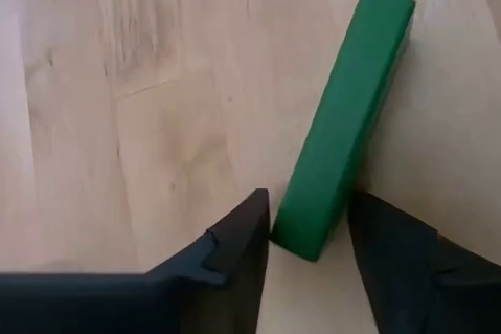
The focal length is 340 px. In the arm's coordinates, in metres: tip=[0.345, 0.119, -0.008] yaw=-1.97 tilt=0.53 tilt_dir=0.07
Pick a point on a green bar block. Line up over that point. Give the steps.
Green bar block: pixel (347, 119)
Spot straight below the gripper: (312, 207)
Offset right in the picture ≈ 0.014 m
Offset up in the picture ≈ 0.023 m
Picture right, in the arm's axes = (cos(yaw), sin(yaw)) = (cos(-1.97), sin(-1.97)) = (-0.389, -0.921)
Picture up, in the arm's axes = (-sin(yaw), cos(yaw)) = (0.921, -0.389)
Move = offset right × picture right + offset up × picture up = 0.014 × (-0.389, -0.921) + 0.023 × (0.921, -0.389) = (0.016, -0.022) m
Target = tip + move = (0.345, 0.119) + (0.016, -0.022) = (0.361, 0.097) m
Length of the move = √(0.016² + (-0.022)²) = 0.027 m
Already lined up (within 0.02 m)? 0.027 ≥ 0.02, so no
